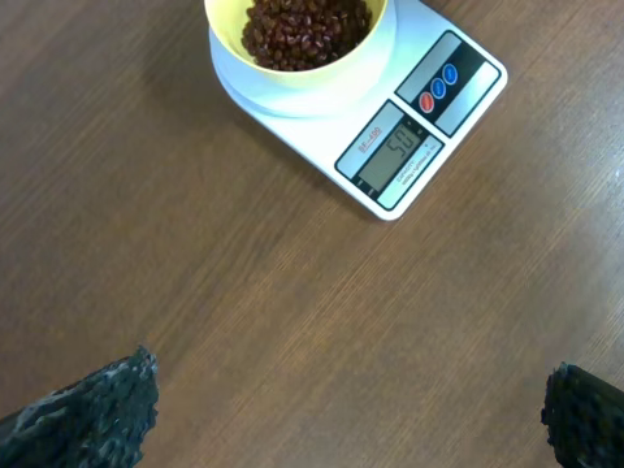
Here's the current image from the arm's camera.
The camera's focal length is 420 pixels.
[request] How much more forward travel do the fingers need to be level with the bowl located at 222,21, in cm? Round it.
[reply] About 24 cm
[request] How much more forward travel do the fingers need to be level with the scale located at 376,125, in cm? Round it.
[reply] About 25 cm
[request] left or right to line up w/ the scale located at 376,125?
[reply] Right
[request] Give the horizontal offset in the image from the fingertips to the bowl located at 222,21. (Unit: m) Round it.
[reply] Left 0.09 m
